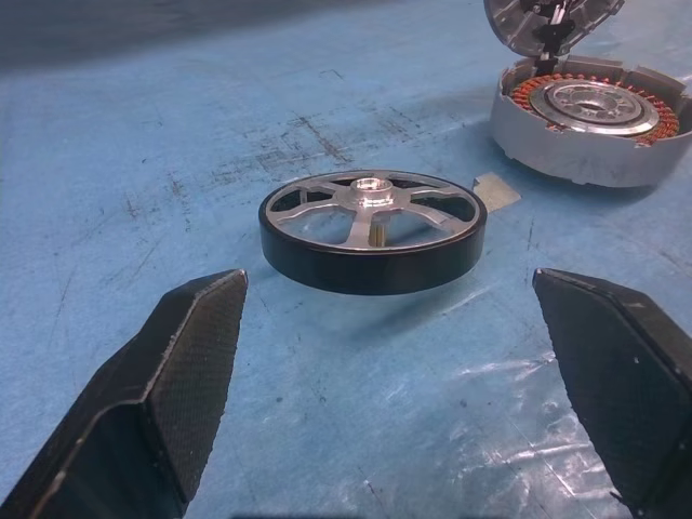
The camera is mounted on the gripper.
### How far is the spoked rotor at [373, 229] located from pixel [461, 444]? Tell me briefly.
Between the spoked rotor at [373, 229] and pixel [461, 444], the distance is 2.8 inches.

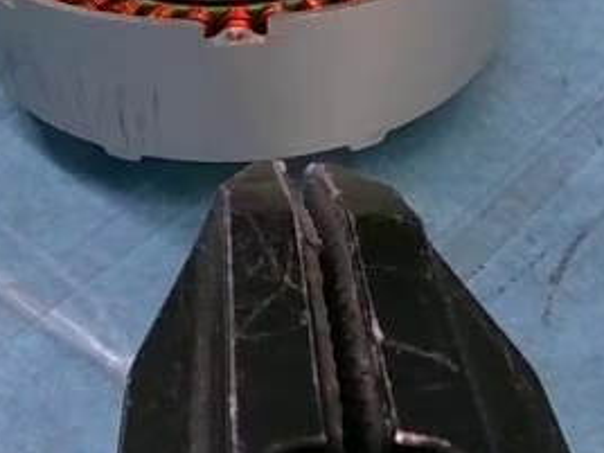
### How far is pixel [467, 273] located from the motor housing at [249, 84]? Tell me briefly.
Between pixel [467, 273] and the motor housing at [249, 84], the distance is 1.6 inches.

